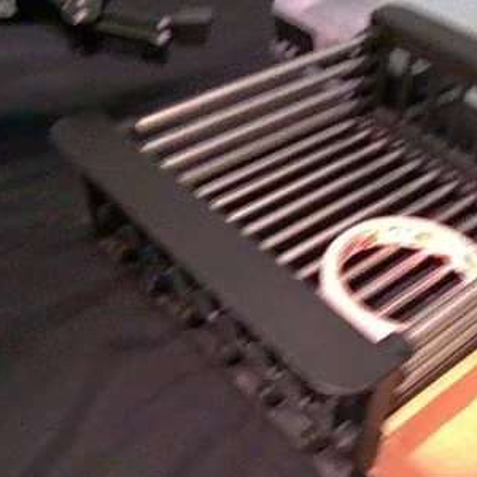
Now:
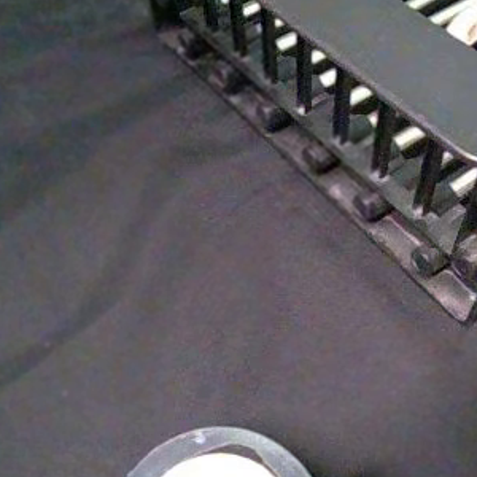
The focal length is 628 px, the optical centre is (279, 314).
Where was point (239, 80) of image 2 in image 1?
[163, 285]
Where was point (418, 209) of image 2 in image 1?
[304, 399]
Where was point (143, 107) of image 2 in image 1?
[83, 305]
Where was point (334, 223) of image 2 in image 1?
[240, 407]
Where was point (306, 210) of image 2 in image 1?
[216, 397]
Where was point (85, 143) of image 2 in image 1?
[32, 338]
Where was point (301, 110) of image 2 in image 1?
[212, 316]
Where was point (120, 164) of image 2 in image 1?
[62, 356]
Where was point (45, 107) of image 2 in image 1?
out of view
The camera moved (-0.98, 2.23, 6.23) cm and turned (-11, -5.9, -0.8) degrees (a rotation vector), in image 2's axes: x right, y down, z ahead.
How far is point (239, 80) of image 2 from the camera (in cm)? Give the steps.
In image 1: (163, 285)
Lens distortion: small
Without the rotation = (163, 285) rotated by (11, 5.9, 0.8) degrees = (228, 162)
Parallax in y = 162 - 80 = 82 px
Pixels from centre = 162 - 314 = -152 px
Depth = (focal length * move down - pixels from centre * move ahead) / parallax = (628 * 2.23 - (-152) * 6.23) / 82 = (1400.44 - (-946.96)) / 82 = 2347.4 / 82 = 28.6 cm
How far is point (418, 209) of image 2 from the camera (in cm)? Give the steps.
In image 1: (304, 399)
Lens distortion: small
Without the rotation = (304, 399) rotated by (11, 5.9, 0.8) degrees = (369, 279)
Parallax in y = 279 - 209 = 70 px
Pixels from centre = 279 - 314 = -35 px
Depth = (focal length * move down - pixels from centre * move ahead) / parallax = (628 * 2.23 - (-35) * 6.23) / 70 = (1400.44 - (-218.05)) / 70 = 1618.49 / 70 = 23.1 cm
